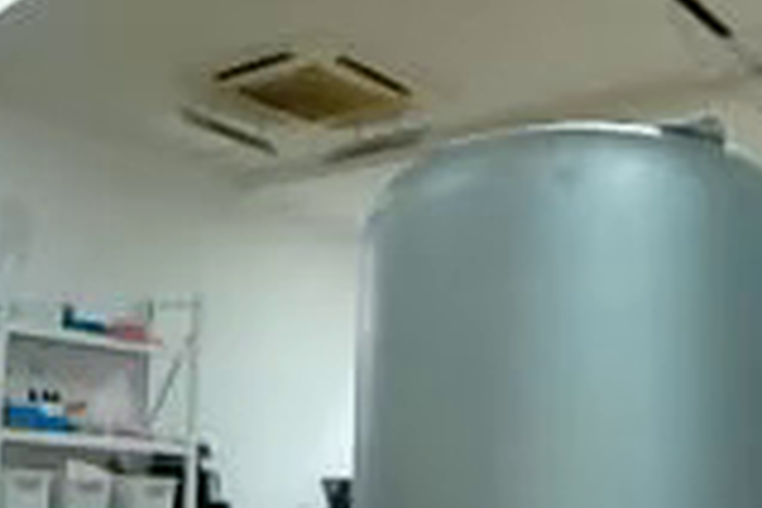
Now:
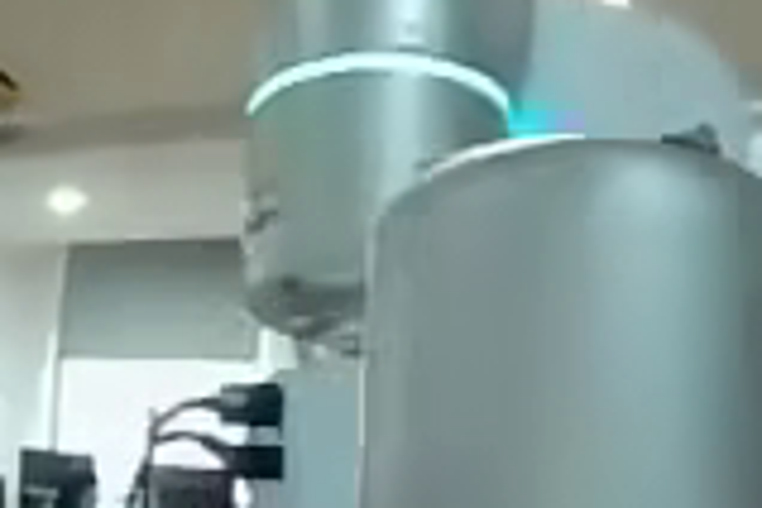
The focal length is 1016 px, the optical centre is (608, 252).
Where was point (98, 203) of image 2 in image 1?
hidden
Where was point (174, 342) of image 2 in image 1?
hidden
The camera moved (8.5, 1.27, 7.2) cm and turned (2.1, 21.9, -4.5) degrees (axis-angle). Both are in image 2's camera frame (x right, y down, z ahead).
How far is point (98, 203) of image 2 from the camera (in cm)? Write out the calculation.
Same point in image 1: hidden, so can't triangulate
Depth by eye: about 480.0 cm
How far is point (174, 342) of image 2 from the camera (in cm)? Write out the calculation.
Same point in image 1: hidden, so can't triangulate
Depth by eye: about 516.2 cm
